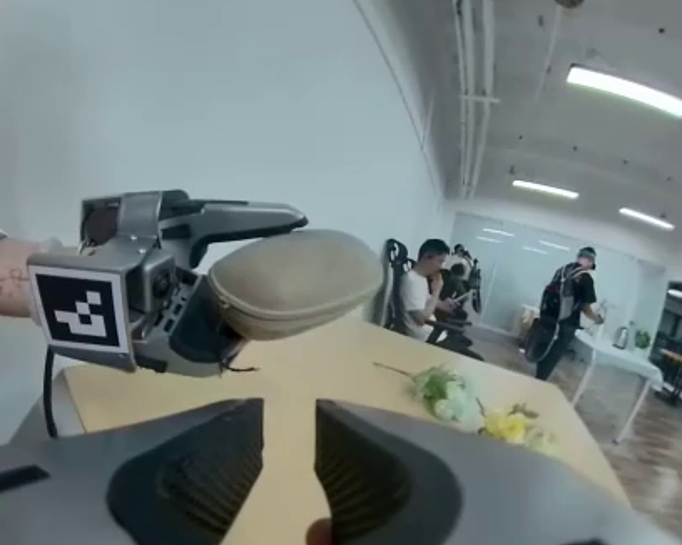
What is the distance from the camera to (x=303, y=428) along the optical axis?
0.371m

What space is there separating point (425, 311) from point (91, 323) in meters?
1.813

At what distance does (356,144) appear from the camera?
1.141 m

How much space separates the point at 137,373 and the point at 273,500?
0.337 m

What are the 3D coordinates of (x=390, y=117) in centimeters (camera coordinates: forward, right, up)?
(145.6, 33.5, 95.6)

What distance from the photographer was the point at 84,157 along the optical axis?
265 millimetres

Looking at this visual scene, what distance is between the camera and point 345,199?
116.2 centimetres

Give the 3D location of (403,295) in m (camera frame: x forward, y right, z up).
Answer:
(1.805, 0.446, -0.158)

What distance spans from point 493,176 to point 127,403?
18.672ft

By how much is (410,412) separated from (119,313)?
543 millimetres

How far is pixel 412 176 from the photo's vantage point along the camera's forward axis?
86.91 inches

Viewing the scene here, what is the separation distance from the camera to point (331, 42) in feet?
2.557

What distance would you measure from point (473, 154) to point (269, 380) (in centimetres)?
404.6

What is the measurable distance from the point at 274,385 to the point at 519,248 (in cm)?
534.1

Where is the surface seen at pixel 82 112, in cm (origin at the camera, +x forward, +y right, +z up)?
(23.9, -40.7, 27.2)

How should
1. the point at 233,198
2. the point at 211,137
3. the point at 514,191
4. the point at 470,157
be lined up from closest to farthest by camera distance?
1. the point at 211,137
2. the point at 233,198
3. the point at 470,157
4. the point at 514,191

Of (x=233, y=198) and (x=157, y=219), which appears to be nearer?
(x=157, y=219)

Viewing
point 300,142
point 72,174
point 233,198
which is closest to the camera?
point 72,174

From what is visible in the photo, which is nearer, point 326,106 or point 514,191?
point 326,106

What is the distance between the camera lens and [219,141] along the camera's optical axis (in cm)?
51.0

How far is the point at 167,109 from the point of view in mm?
376

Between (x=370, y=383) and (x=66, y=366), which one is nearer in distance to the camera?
(x=66, y=366)

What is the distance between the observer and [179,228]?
15.3 cm
